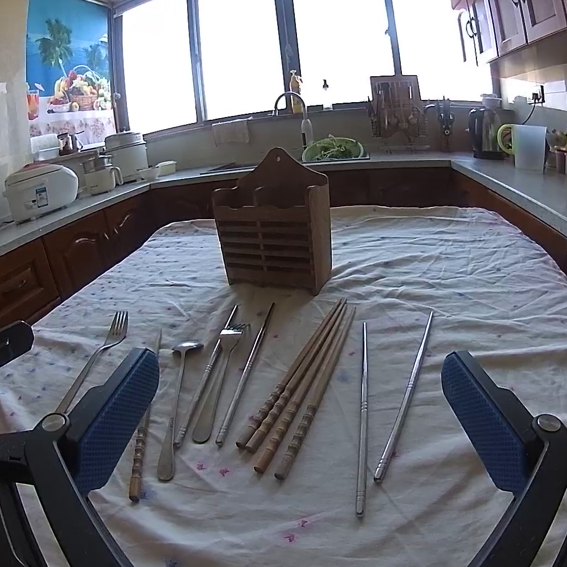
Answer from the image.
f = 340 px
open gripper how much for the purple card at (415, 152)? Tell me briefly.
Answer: No purple card in view, so I can't say.
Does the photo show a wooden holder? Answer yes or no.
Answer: yes
